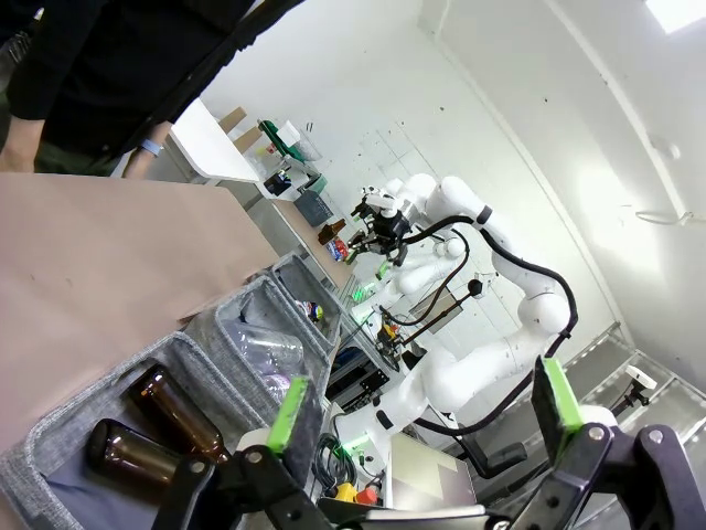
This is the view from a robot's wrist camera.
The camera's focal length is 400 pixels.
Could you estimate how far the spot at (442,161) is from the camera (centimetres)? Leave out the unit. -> 325.7
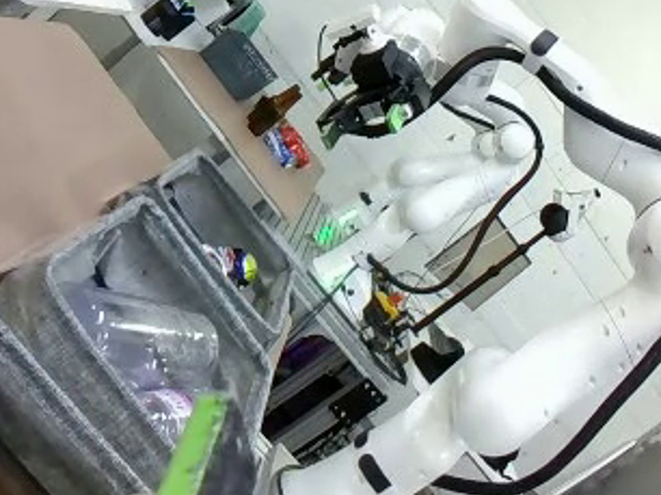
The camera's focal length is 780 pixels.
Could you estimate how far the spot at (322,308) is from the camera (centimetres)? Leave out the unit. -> 218.5
